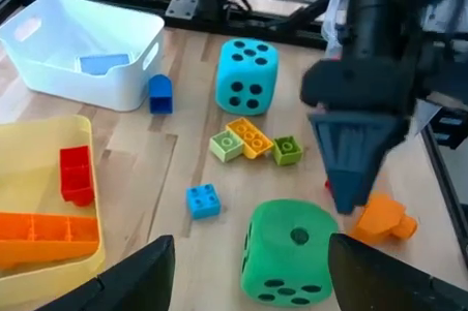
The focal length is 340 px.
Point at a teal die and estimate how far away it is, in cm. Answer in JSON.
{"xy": [246, 75], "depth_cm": 44.7}
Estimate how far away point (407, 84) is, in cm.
18.9
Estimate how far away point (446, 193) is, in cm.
44.8
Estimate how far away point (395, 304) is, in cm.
7.3
